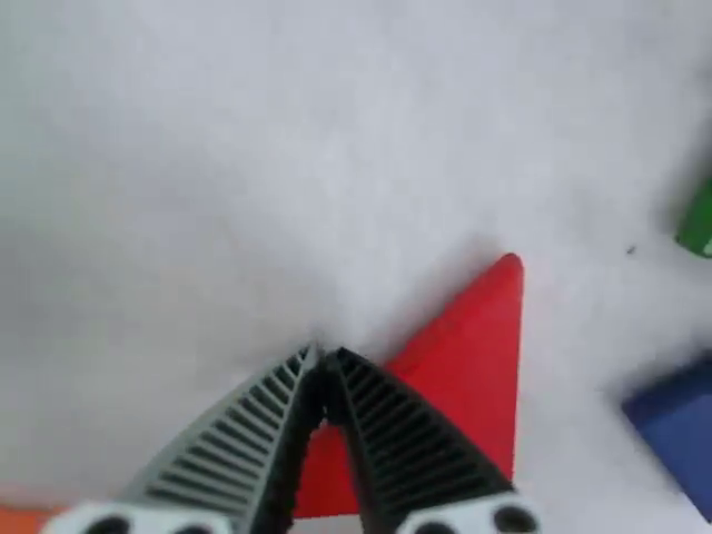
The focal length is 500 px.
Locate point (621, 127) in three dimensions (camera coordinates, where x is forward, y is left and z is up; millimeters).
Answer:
(104, -55, 29)

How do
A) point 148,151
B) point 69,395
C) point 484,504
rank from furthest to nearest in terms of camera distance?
point 69,395 > point 148,151 > point 484,504

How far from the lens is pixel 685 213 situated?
11.6 cm

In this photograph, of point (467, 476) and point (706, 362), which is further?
point (706, 362)

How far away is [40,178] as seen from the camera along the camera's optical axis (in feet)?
0.319

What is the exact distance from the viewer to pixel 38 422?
0.409ft

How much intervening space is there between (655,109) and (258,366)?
0.343ft

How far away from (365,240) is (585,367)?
0.072 m

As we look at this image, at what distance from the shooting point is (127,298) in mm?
111

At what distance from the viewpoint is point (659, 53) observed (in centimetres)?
9.9

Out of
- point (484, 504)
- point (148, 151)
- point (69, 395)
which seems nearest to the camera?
point (484, 504)

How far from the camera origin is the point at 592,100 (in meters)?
0.101

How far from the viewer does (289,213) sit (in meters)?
0.106

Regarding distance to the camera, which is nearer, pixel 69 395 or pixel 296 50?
pixel 296 50

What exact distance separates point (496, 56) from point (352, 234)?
0.045 metres

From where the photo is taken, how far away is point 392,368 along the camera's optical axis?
0.120 meters

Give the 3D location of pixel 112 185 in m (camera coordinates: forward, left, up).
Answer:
(0.100, 0.048, 0.016)

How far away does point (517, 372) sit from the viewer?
0.121m

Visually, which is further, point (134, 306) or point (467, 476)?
point (134, 306)

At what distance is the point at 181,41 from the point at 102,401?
8.6 cm

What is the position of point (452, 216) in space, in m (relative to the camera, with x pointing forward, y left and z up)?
(0.110, -0.021, 0.011)

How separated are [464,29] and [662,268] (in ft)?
0.250
